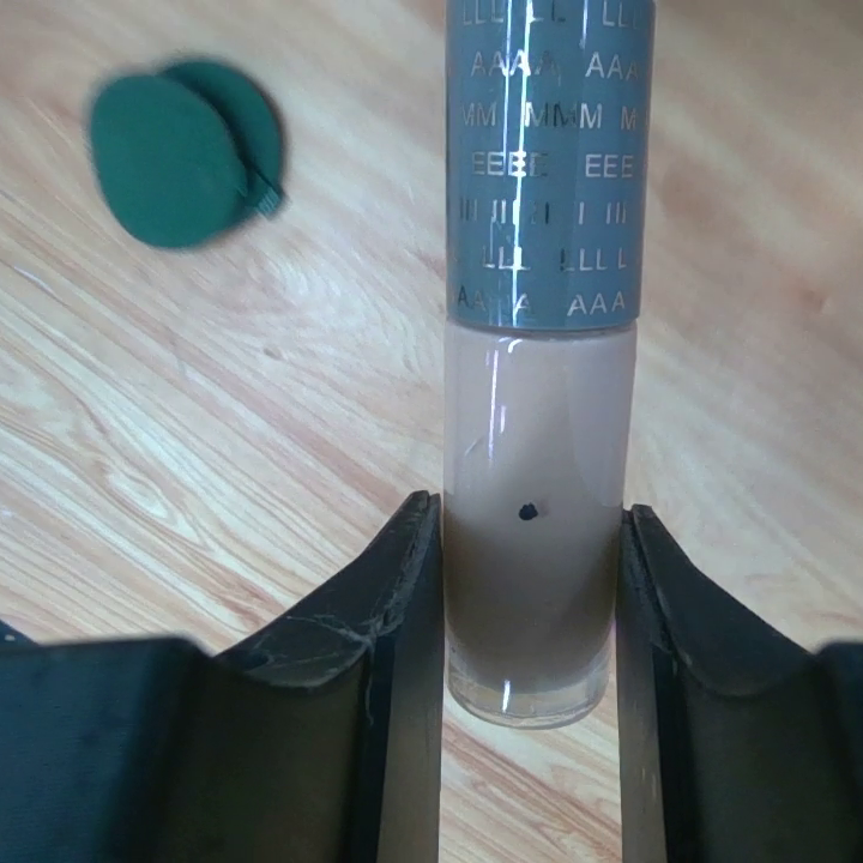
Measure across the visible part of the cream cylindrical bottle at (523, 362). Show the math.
True size ≈ 3.1 cm
Opposite edges: (446, 361), (634, 364)
Apparent size = √((634 - 446)² + (364 - 361)²) = 188 px
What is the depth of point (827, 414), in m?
0.248
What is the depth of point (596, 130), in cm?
10.9
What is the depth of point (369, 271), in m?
0.249
